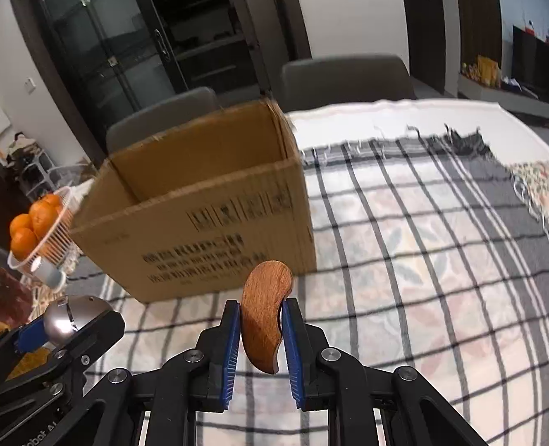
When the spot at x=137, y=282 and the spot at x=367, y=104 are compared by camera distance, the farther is the spot at x=367, y=104.
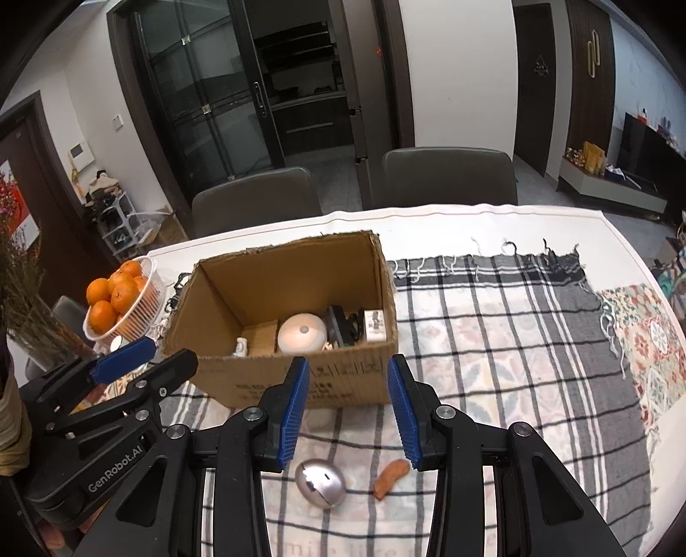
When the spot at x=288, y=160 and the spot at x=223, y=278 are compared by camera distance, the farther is the spot at x=288, y=160.
